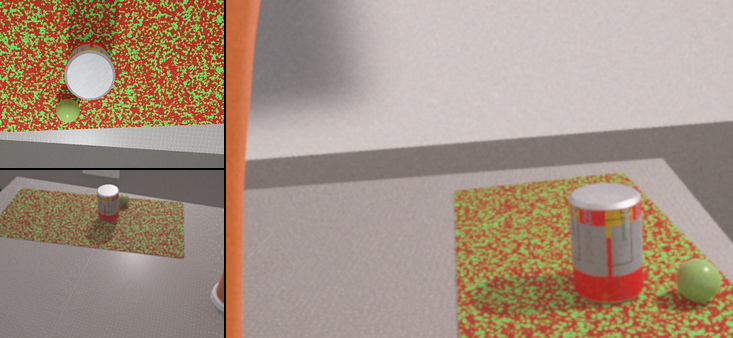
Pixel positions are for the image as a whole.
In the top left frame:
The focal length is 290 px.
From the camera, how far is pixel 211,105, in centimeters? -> 56.8 centimeters
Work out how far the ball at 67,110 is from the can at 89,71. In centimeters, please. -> 11.4 centimeters
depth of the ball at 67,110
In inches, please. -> 19.8 inches
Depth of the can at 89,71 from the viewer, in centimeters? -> 42.0 centimeters
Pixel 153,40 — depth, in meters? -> 0.528 meters
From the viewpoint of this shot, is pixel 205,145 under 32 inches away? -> yes
